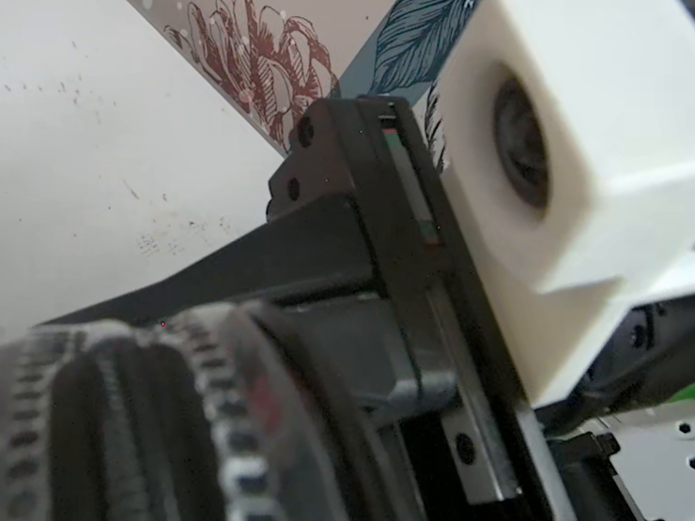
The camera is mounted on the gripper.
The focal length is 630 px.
Let me know whether the spot at (214, 7) is farther from the camera than 20 inches. (Y/N)
Answer:
Y
Let me know whether the spot at (635, 371) is farther from the camera than 5 inches. (Y/N)
Answer:
Y
Let me know whether the spot at (500, 434) is farther from the camera than 9 inches. (Y/N)
Answer:
N
Let me know whether the spot at (443, 280) is farther from the camera than 9 inches. (Y/N)
Answer:
N
Let me know whether the spot at (259, 111) is farther from the camera than 10 inches. (Y/N)
Answer:
Y
